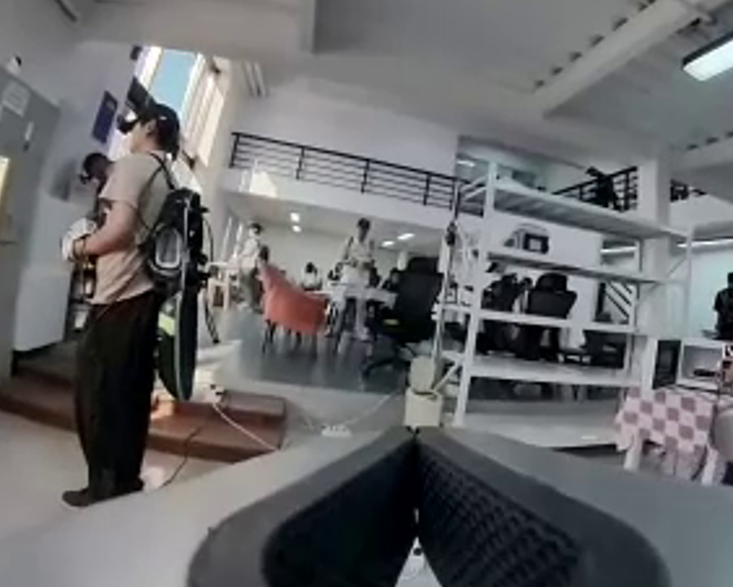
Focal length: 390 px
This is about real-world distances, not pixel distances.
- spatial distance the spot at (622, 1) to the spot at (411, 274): 2.78 meters
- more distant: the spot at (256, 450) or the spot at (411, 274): the spot at (411, 274)
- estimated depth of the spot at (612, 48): 1.85 meters
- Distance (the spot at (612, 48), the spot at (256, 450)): 3.16 meters
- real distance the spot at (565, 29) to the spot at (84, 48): 3.68 meters
